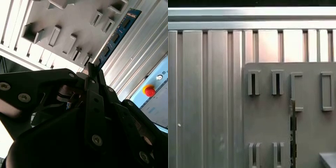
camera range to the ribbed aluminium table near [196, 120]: 42.3 centimetres
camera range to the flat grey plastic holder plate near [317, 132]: 40.4 centimetres
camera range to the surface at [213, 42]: 42.7 centimetres
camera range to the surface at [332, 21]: 41.5 centimetres
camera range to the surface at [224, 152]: 41.9 centimetres
